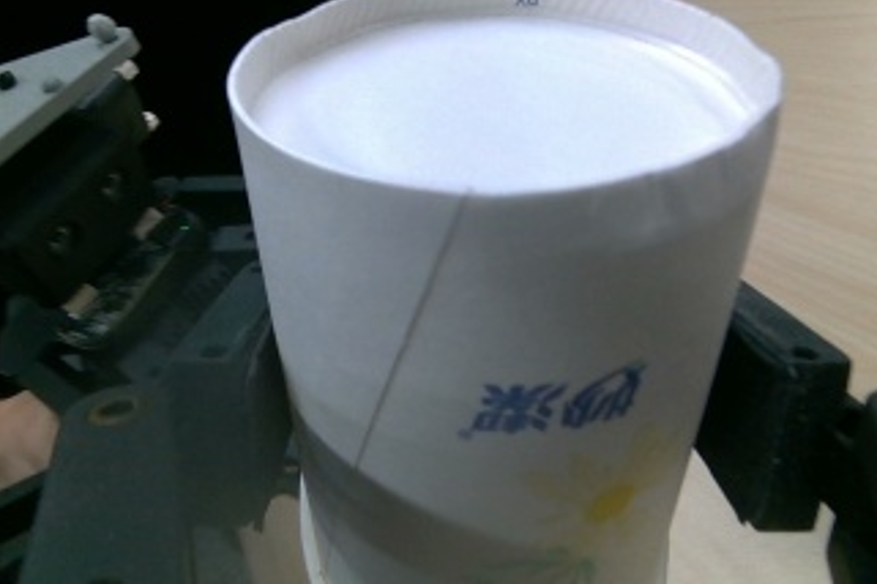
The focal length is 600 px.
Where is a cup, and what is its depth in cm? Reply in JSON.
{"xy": [504, 268], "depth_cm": 4.7}
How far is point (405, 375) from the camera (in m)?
0.056
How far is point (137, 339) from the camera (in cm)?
15.7
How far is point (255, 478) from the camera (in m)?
0.072
